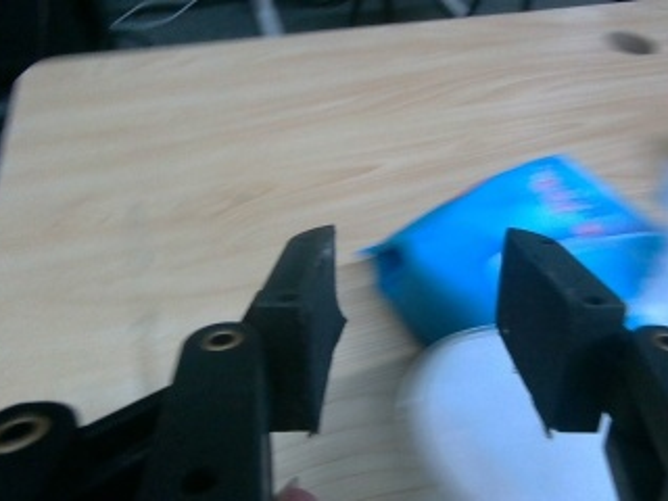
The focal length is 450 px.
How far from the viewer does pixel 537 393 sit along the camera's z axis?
0.269 feet

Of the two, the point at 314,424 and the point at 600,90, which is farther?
the point at 600,90

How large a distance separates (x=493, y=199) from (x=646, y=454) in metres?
0.154

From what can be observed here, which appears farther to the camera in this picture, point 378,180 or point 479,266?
point 378,180

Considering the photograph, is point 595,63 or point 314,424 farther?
point 595,63

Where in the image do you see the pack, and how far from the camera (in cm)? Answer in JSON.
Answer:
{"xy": [479, 255], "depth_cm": 18.5}

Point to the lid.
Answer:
[489, 416]

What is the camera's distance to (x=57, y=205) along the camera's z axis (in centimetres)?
29.4

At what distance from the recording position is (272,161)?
1.043 feet

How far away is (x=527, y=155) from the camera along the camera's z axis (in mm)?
321

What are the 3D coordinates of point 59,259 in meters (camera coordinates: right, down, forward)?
(-0.152, 0.005, 0.268)

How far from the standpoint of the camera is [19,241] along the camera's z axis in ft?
0.908

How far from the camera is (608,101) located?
1.201ft

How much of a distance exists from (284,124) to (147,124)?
9.9 cm

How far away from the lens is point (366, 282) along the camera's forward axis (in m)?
0.253

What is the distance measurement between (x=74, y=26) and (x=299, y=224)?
1.351m

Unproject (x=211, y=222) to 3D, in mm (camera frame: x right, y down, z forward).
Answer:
(-73, -17, 284)

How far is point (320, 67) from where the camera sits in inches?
15.52

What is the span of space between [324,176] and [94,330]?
0.528 ft
